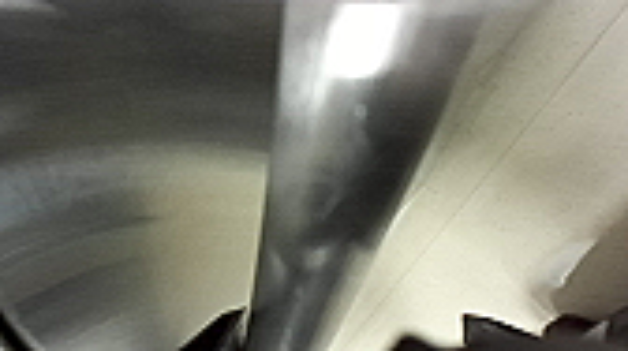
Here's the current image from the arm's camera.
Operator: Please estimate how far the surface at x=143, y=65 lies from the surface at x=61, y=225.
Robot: Roughly 0.104 meters.
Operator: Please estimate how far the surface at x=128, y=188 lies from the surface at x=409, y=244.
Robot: Roughly 0.847 meters.
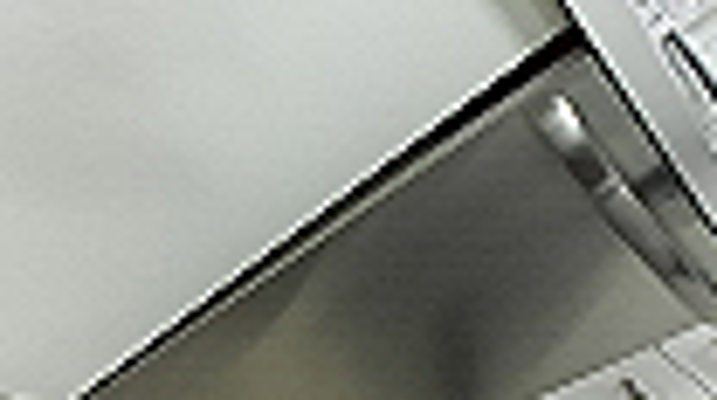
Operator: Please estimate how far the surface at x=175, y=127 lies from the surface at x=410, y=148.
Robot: Roughly 0.198 meters.
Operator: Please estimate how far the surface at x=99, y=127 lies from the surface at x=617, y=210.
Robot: Roughly 0.480 meters.
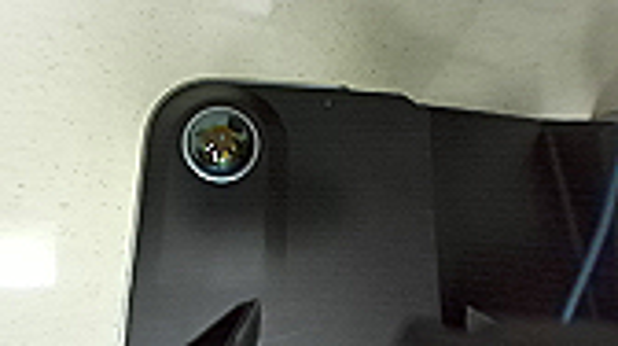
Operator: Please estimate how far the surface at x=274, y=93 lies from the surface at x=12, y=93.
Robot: Roughly 0.434 meters.
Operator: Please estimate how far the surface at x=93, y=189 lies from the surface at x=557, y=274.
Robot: Roughly 0.572 meters.
